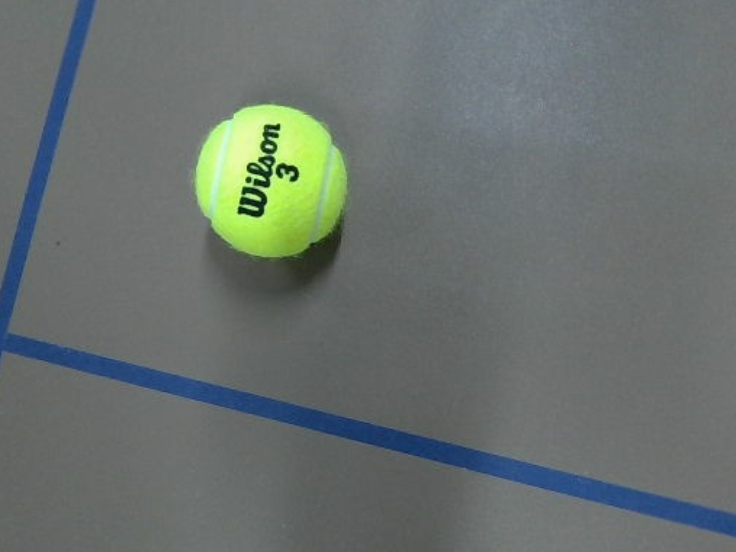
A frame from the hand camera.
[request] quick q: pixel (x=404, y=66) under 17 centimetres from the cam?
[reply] no
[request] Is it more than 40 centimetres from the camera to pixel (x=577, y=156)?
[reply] no
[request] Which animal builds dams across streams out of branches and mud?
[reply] The beaver.
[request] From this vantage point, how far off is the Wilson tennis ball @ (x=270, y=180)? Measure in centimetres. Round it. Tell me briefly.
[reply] That's 28 centimetres.
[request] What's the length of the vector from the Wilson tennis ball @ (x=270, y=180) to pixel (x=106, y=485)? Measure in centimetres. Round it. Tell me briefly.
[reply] That's roughly 19 centimetres.
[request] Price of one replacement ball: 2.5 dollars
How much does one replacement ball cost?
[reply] One replacement ball costs 2.5 dollars.
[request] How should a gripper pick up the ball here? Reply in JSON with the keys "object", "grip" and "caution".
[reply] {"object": "tennis ball", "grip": "close evenly on opposite sides around its middle", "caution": "it can roll, so avoid nudging it before gripping"}
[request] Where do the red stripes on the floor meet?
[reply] The stripes are blue, not red, and they meet at the left edge of the photo.
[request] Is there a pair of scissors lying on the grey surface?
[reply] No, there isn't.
